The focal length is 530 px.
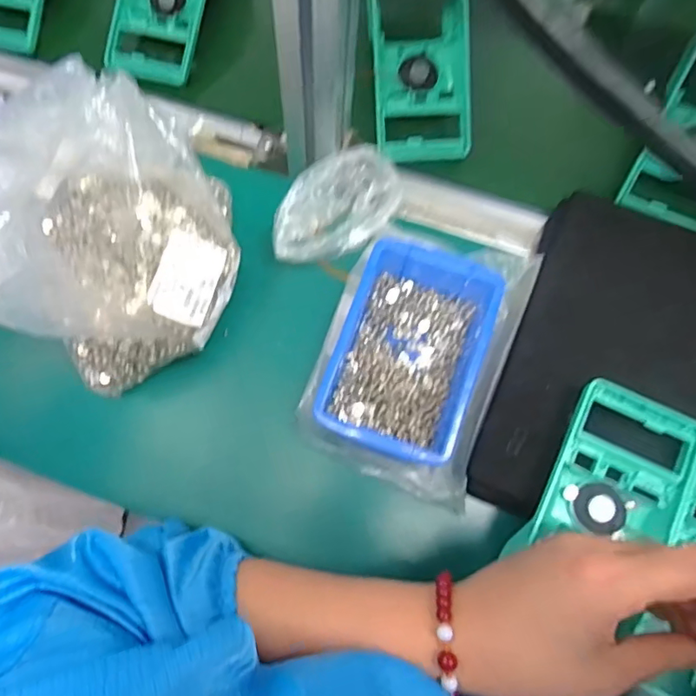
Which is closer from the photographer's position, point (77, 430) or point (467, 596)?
point (467, 596)

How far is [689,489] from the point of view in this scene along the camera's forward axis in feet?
1.196

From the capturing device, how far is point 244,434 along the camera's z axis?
552mm

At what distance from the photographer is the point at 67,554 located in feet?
0.910

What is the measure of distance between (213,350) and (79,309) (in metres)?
0.171

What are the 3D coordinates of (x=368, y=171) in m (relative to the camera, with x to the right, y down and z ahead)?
(0.014, -0.138, 0.430)

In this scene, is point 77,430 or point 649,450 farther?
point 77,430

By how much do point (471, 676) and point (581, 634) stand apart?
5.7 centimetres

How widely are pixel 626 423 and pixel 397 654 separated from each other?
219 mm

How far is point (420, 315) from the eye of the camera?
0.428 metres

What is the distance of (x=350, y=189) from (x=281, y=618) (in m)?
0.310

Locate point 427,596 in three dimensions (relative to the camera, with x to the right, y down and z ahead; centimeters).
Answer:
(4.1, 13.4, 28.6)

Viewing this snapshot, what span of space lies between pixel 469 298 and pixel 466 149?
0.479 ft

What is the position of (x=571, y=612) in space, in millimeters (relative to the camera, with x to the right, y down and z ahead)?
(99, 119, 244)

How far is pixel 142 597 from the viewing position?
0.266m

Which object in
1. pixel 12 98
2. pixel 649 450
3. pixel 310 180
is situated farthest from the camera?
pixel 12 98

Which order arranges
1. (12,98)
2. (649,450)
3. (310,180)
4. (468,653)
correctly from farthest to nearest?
(12,98) > (310,180) > (649,450) > (468,653)

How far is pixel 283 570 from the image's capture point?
1.018ft

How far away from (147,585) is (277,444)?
11.31 inches

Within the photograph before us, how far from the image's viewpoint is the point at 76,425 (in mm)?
485

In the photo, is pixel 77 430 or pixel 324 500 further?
pixel 324 500

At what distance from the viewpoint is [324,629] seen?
276 mm

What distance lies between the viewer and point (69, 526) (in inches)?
23.87
